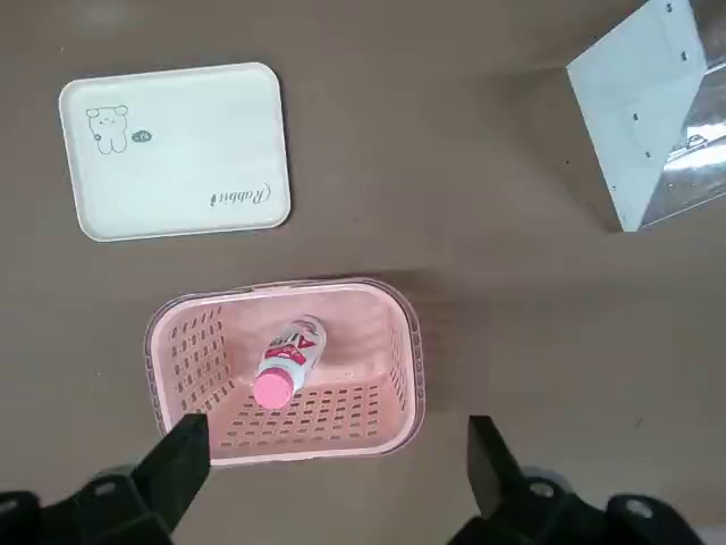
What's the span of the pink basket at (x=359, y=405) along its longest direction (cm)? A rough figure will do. 30 cm.
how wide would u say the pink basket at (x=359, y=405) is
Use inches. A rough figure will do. 8 in.
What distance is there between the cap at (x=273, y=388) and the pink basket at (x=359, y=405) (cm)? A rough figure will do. 17 cm.
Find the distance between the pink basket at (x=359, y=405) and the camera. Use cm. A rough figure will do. 58 cm.
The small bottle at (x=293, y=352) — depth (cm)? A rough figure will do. 49 cm.
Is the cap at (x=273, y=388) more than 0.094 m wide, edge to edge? No.
